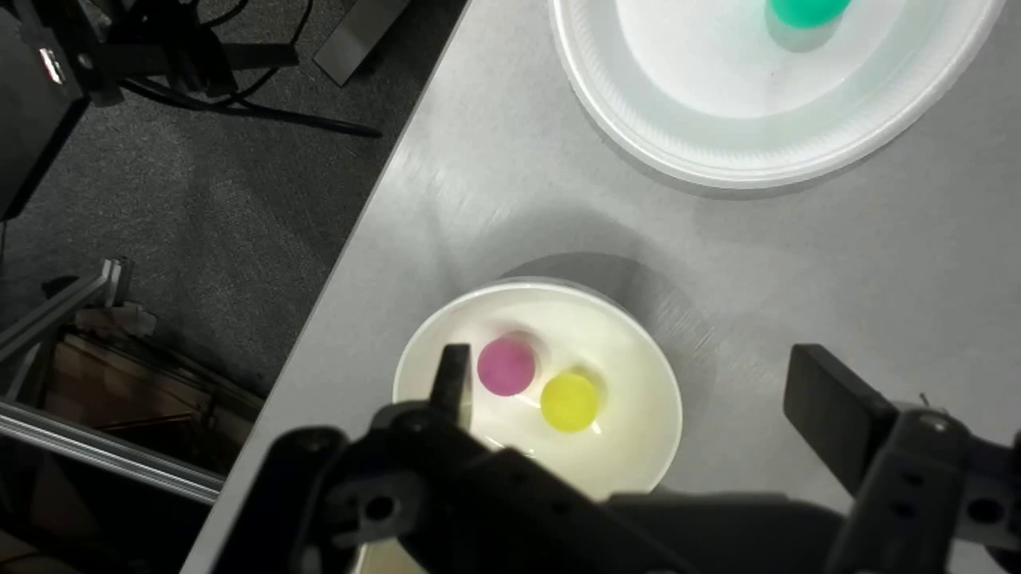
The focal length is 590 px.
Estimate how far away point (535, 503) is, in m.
0.09
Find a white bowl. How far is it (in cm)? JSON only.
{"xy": [611, 457], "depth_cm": 40.0}
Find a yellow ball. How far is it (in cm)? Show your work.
Position in the image: (569, 399)
Opposite edges: (569, 372), (569, 432)
Apparent size = 432 - 372 = 60 px
Actual size ≈ 4.1 cm
Distance = focal length * actual size / apparent size = 590 * 4.1 / 60 = 40.3 cm
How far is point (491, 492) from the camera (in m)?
0.09
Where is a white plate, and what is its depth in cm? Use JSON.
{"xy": [746, 102], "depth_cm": 34.3}
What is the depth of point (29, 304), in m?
1.44
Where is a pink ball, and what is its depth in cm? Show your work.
Position in the image: (505, 357)
Opposite edges: (506, 338), (506, 395)
Apparent size = 395 - 338 = 57 px
Actual size ≈ 4.0 cm
Distance = focal length * actual size / apparent size = 590 * 4.0 / 57 = 41.4 cm
